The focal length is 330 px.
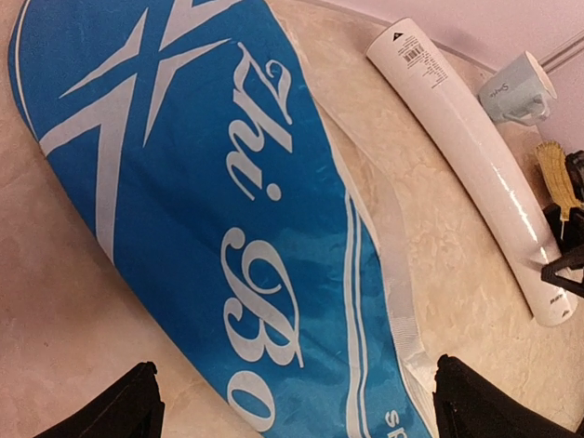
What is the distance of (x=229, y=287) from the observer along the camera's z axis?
16.6 centimetres

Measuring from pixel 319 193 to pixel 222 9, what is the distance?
0.167 meters

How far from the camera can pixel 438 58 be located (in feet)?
0.926

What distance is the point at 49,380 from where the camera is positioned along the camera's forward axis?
0.129 metres

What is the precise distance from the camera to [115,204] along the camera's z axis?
15.1cm

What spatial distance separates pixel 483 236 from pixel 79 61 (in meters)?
0.403

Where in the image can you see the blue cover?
(208,230)

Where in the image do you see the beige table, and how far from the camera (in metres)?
(60, 304), 0.145 metres

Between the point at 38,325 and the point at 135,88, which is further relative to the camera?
the point at 135,88

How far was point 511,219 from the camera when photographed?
0.986 feet

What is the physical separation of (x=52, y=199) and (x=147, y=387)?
13.7 centimetres

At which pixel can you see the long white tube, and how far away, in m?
(468, 151), 0.297 m

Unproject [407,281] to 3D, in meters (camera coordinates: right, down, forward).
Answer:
(0.093, 0.050, 0.251)

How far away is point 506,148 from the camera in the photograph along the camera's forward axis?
0.974 feet

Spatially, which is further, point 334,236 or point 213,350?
point 334,236

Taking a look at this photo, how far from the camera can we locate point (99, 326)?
0.497 feet

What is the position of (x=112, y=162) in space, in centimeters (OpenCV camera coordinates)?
(-9.8, -3.1, 15.8)

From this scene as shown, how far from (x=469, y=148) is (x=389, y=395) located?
0.803 feet

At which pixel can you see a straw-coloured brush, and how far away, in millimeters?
(553, 173), 462 millimeters

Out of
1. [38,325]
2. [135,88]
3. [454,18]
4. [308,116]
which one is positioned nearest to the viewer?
[38,325]

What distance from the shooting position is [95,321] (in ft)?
0.497

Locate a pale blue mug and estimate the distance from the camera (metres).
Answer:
[519,86], 0.355 metres
